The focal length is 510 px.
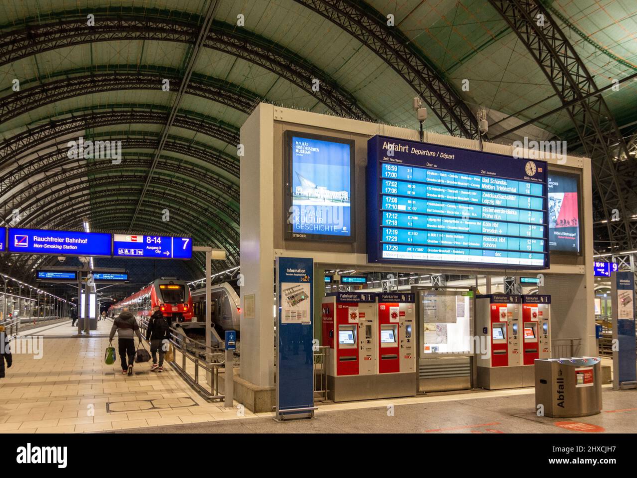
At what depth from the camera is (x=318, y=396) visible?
9805 millimetres

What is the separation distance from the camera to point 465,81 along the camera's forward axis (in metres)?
22.5

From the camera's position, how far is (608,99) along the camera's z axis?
2245 centimetres

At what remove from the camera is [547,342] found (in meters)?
12.0

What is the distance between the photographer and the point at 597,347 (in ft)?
42.2

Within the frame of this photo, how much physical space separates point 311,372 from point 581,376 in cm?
447

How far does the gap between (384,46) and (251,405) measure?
18.3m

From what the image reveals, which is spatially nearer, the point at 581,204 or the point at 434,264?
the point at 434,264

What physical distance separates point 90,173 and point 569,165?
4067 centimetres

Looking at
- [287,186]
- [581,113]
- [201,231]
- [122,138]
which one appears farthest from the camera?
[201,231]

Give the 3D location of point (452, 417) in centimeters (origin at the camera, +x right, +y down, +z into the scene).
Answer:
(216, 287, 824)

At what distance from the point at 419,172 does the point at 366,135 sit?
4.41ft

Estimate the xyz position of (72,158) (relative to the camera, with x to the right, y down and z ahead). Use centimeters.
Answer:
(-1774, -577, 3673)

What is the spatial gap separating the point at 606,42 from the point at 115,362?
68.6 feet

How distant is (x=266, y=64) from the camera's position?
26.7m

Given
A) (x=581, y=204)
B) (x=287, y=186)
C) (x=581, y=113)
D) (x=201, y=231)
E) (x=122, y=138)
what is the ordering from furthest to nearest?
(x=201, y=231)
(x=122, y=138)
(x=581, y=113)
(x=581, y=204)
(x=287, y=186)

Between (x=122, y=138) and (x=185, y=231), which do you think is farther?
(x=185, y=231)

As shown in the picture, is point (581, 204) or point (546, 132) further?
point (546, 132)

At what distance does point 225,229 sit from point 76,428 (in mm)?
45888

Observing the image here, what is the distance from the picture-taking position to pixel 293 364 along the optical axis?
333 inches

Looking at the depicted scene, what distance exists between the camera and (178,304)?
27.3 meters

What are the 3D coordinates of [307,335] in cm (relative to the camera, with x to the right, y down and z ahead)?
(-19, 164, 866)

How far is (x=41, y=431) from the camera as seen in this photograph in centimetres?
722
